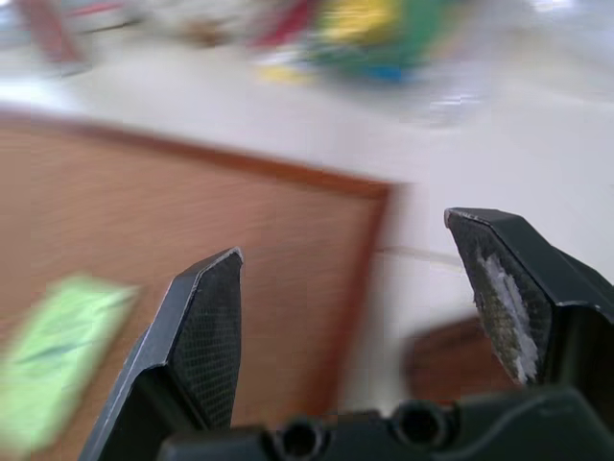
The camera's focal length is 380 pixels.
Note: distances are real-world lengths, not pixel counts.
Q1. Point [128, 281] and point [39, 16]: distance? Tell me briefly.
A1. About 29cm, straight-line.

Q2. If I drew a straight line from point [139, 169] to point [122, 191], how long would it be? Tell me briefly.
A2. It's about 2cm.

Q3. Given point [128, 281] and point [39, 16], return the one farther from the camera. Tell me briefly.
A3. Point [39, 16] is the farther one.

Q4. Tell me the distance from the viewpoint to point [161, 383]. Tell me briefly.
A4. About 6cm.

